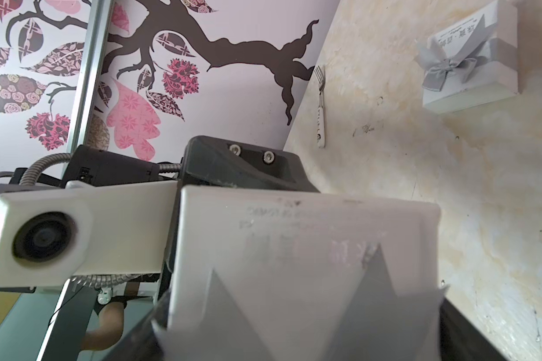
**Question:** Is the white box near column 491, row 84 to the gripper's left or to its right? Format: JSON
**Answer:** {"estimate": "right"}

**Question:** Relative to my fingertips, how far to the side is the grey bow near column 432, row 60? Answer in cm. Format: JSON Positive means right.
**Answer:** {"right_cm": 12.4}

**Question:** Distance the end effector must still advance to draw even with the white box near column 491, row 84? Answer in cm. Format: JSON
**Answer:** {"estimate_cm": 16.3}

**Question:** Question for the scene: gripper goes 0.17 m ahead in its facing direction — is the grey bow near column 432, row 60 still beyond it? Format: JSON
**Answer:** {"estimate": true}

